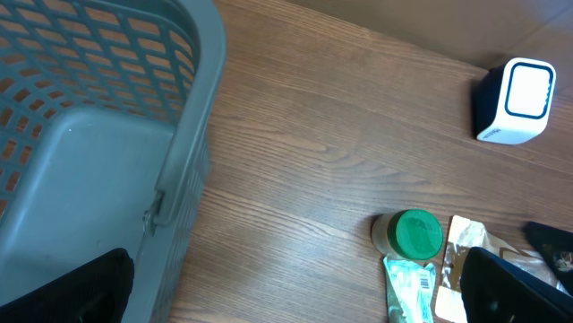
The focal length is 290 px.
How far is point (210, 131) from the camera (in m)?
0.468
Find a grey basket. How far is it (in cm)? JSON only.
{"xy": [116, 157], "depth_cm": 41.4}
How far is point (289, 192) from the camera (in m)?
0.457
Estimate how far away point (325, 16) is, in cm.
54.7
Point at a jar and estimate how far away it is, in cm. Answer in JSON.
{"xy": [406, 230], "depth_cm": 37.5}
